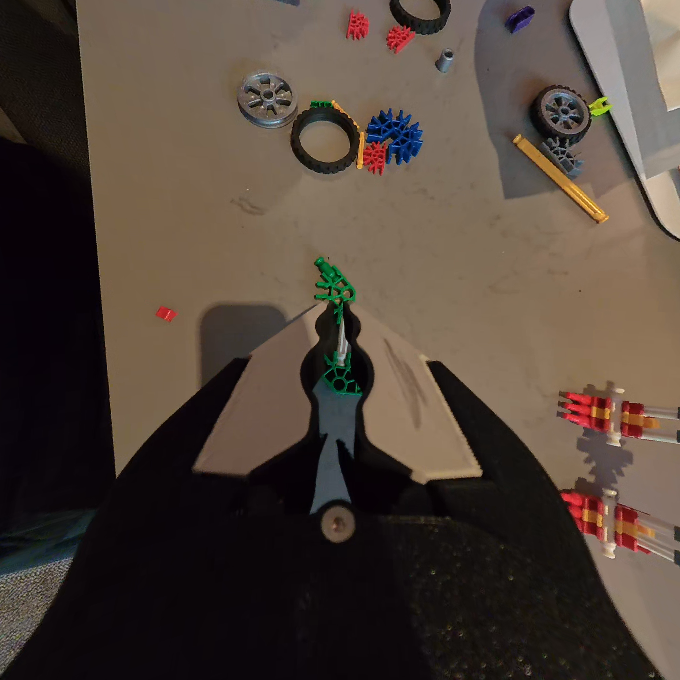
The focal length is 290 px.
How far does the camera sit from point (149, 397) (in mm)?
157

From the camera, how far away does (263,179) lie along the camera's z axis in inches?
7.26

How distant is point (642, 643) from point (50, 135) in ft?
1.697

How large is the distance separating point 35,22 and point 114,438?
0.321 m

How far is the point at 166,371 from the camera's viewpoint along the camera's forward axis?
16.0cm

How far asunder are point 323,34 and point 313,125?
7.5 cm

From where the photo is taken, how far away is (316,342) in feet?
0.340

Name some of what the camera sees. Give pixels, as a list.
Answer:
- green-and-white plastic connector assembly (343,348)

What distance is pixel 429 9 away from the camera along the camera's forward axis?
8.71 inches

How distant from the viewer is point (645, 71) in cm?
17.6

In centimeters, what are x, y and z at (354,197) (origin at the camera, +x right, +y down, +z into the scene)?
(0.9, -9.3, 19.0)

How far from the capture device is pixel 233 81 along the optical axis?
0.630 ft

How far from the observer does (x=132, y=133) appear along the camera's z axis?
0.584 feet

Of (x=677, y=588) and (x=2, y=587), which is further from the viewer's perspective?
(x=2, y=587)

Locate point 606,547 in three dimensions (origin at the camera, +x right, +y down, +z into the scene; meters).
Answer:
(0.140, 0.109, 0.157)

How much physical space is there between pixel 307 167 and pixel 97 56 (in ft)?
0.485

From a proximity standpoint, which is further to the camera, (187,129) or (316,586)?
(187,129)

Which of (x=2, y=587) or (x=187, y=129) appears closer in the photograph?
(x=187, y=129)
